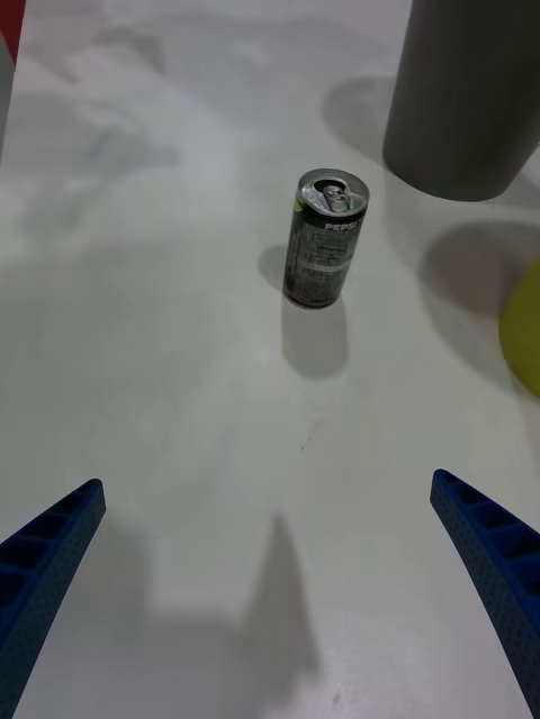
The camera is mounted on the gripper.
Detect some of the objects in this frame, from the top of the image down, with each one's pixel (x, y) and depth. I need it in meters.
1. dark gray cylindrical container: [464, 121]; 0.412 m
2. dark gray cylindrical container: [331, 206]; 0.300 m

